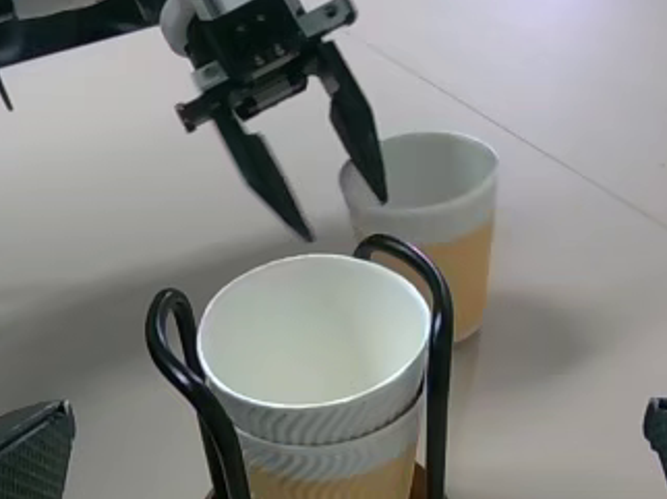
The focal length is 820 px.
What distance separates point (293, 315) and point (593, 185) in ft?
1.01

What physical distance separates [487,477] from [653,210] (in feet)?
0.77

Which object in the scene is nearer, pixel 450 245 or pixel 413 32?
pixel 450 245

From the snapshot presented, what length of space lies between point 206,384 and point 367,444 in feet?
0.17

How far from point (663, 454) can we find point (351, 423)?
136 mm

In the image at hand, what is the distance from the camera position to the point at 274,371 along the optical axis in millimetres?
276

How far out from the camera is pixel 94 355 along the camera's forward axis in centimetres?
41.5

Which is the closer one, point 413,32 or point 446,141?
point 446,141

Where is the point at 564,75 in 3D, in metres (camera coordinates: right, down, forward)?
(0.176, -0.132, 0.660)

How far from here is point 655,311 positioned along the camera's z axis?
0.42 m

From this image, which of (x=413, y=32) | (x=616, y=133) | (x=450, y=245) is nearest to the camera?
(x=450, y=245)

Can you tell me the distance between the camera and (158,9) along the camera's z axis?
38.7cm

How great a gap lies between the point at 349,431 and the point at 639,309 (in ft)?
0.80

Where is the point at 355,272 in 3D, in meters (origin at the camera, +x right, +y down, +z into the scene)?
(0.007, 0.008, 0.274)

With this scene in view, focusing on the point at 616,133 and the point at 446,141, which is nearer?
the point at 446,141

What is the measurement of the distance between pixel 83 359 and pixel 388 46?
1.398 ft

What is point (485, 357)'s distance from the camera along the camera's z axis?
0.40m

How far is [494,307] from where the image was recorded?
427 mm

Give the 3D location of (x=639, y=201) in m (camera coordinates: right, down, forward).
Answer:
(0.181, -0.027, 0.506)

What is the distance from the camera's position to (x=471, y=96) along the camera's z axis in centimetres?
64.2

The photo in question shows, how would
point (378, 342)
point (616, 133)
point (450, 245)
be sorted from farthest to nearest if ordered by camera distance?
point (616, 133) → point (450, 245) → point (378, 342)

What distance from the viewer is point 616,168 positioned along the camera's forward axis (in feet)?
1.77

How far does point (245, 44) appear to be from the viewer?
0.35 m
